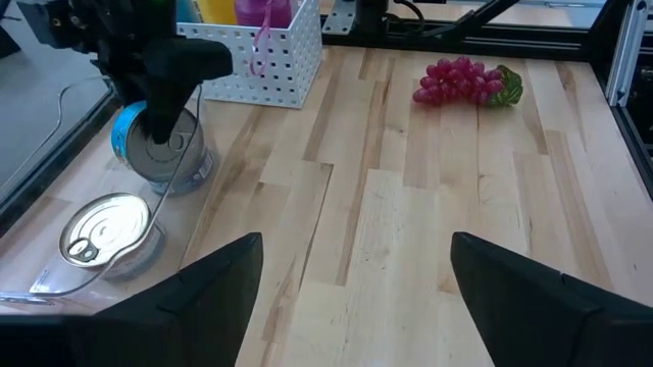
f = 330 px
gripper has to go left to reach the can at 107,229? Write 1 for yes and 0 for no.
1
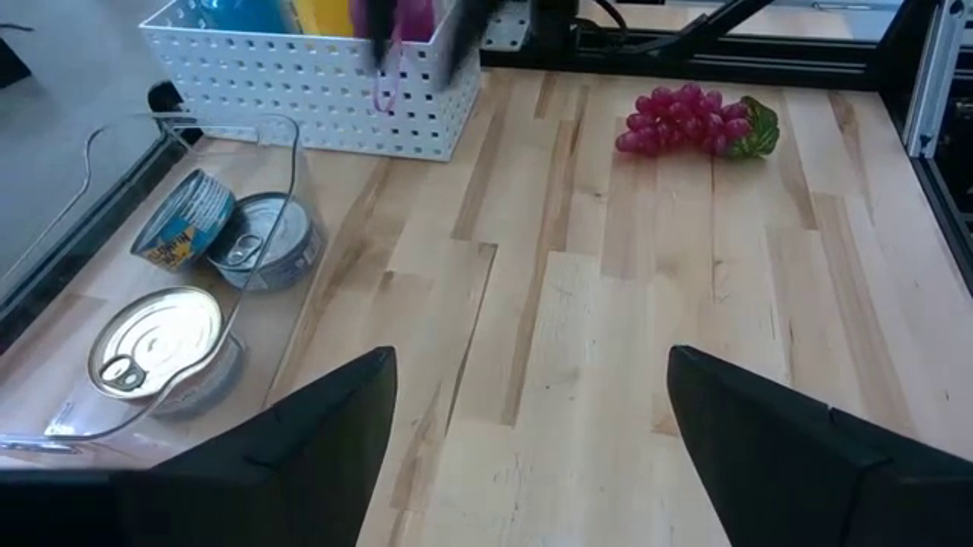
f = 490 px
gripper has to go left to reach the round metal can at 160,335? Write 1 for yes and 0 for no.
1
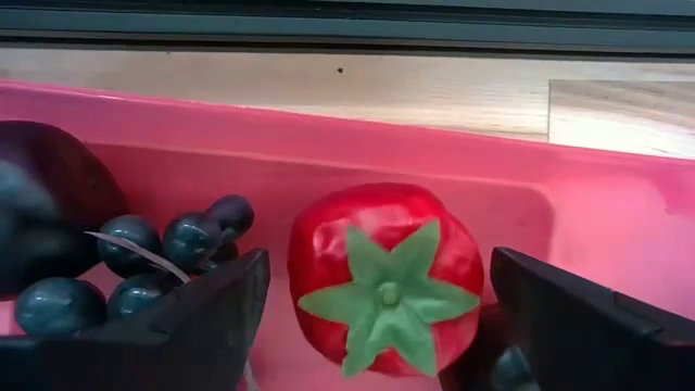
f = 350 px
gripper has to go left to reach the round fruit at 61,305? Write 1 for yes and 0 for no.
1
